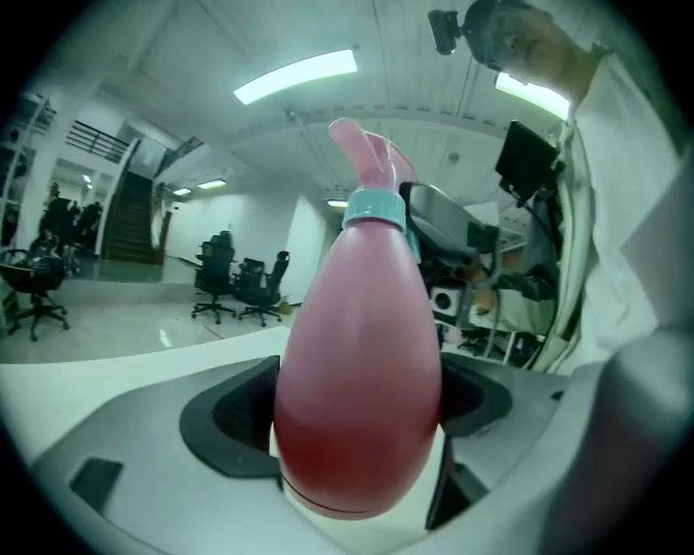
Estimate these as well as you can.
(1) distance camera the spot at (386, 136)
Say it as you would aloud.
Solution: five feet
